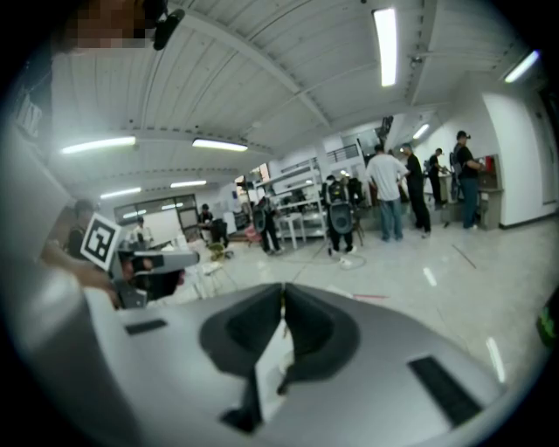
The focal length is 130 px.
Relative to the camera, the spot at pixel (265, 265) sits at a depth of 2.5 m.
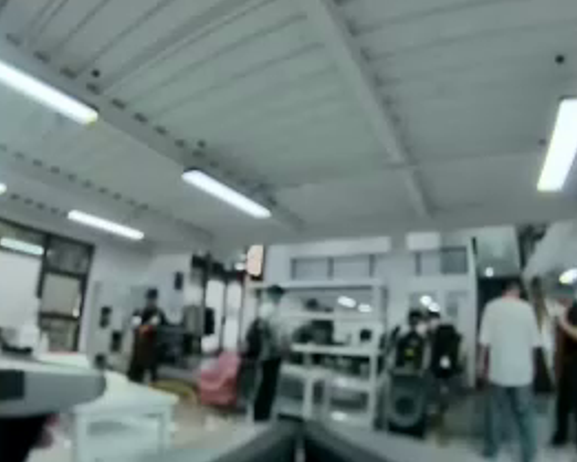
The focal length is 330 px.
Relative to the camera, the spot at pixel (423, 200) sits at a depth of 3.7 m.
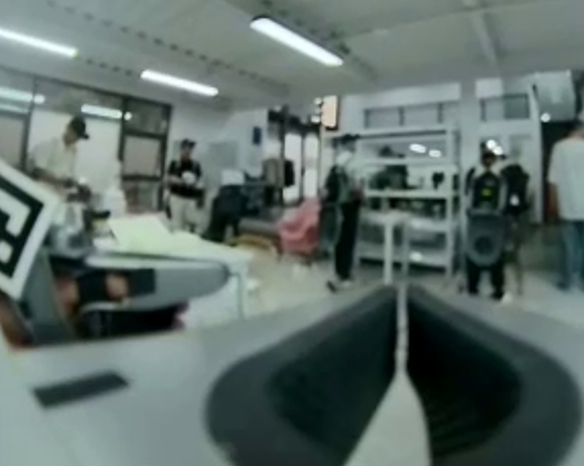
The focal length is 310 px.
Relative to the camera, the spot at pixel (353, 45) sits at a depth of 3.4 m.
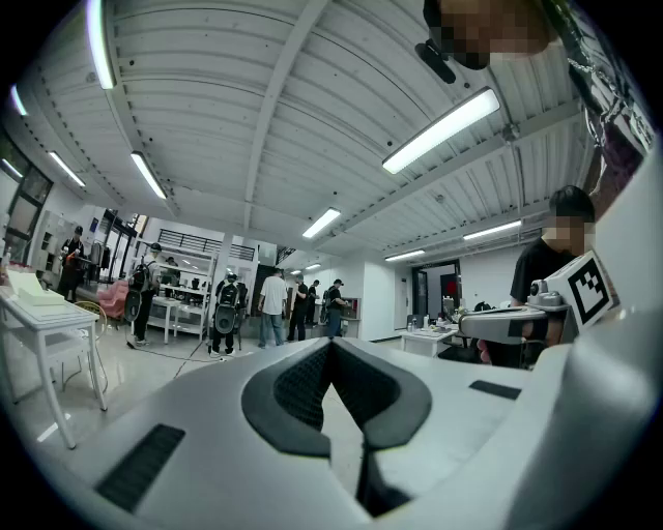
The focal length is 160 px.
Relative to the camera, the spot at pixel (198, 352) sits at a depth of 2.0 m.
